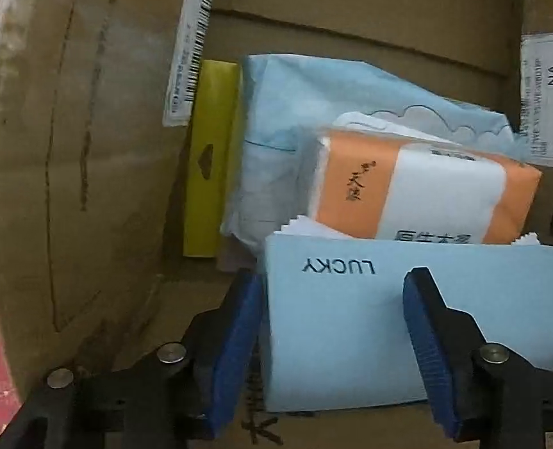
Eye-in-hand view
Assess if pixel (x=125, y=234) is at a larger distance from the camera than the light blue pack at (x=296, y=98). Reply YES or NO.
NO
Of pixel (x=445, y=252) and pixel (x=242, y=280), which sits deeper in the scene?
pixel (x=445, y=252)
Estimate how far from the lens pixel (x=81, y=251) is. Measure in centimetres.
9.4
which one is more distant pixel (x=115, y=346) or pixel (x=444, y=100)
pixel (x=444, y=100)
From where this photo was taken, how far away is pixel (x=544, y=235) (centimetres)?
18.1
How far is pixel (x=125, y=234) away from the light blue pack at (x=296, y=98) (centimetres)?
9.6
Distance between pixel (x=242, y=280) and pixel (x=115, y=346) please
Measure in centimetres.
5.3
